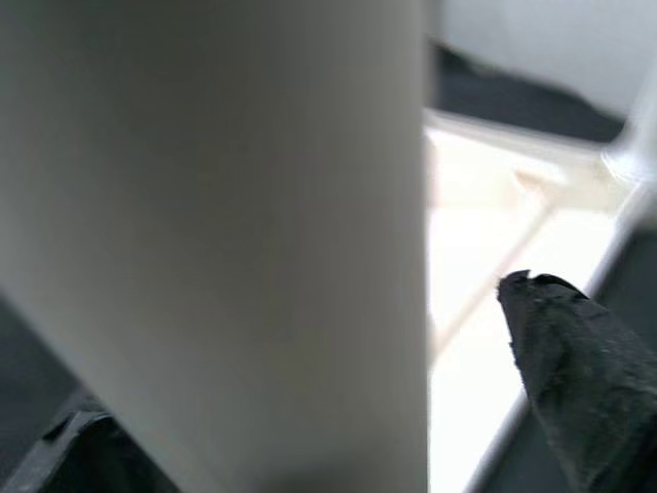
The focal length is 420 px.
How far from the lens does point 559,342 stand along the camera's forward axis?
0.074 metres

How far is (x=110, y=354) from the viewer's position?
7.0 cm

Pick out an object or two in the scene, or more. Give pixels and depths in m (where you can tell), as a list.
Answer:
- tabletop (504, 236)
- white leg (216, 225): 0.054 m

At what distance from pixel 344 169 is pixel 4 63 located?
36 mm

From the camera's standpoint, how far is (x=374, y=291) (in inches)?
2.55

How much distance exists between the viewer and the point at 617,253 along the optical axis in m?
0.297

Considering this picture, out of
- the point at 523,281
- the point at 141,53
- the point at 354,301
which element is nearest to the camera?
the point at 141,53

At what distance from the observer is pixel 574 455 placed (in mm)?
69

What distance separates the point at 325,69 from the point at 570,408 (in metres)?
0.068

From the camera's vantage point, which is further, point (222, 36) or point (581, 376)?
point (581, 376)

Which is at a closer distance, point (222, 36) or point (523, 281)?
point (222, 36)

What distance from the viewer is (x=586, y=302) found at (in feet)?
0.261

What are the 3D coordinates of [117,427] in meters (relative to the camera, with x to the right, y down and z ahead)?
(-0.038, 0.032, 0.072)

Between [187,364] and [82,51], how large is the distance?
49mm

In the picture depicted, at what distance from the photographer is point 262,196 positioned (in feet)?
0.175

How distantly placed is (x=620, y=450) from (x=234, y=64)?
0.244ft

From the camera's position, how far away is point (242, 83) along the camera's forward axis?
45 millimetres

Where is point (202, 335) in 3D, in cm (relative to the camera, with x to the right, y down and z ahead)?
(-2.0, 1.4, 6.4)
